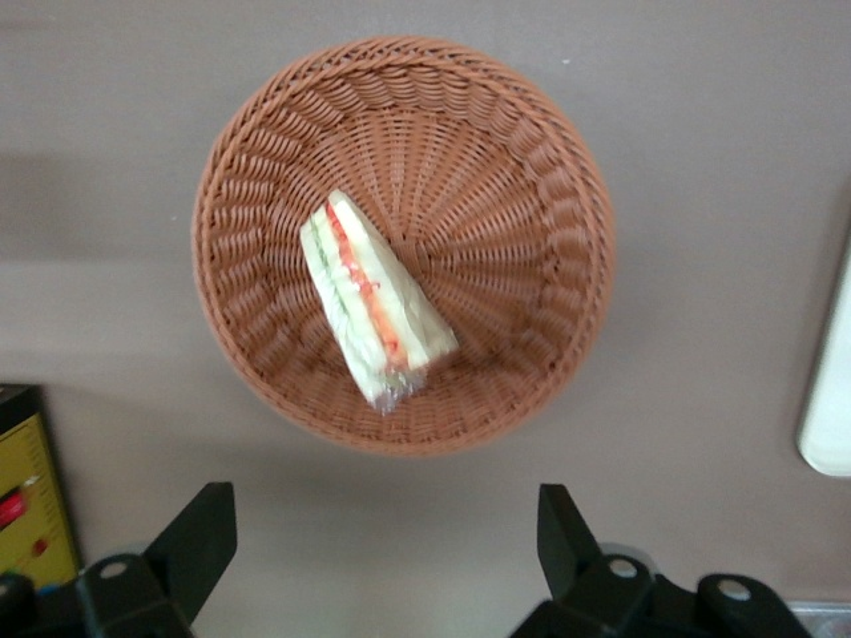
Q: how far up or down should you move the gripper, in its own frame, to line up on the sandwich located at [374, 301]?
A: The up/down offset of the sandwich located at [374, 301] from the tool axis, in gripper coordinates, is 4.1 centimetres up.
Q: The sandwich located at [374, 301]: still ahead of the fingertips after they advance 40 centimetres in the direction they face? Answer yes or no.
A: no
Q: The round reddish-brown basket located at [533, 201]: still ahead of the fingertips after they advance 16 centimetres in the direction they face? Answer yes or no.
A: yes
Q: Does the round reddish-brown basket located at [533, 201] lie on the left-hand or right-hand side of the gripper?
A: Right, I think.
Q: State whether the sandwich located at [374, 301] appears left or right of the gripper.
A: It's left for the sandwich located at [374, 301].
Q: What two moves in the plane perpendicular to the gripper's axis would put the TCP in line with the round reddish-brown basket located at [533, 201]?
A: Go 9.0 centimetres to the right and 10.6 centimetres up.
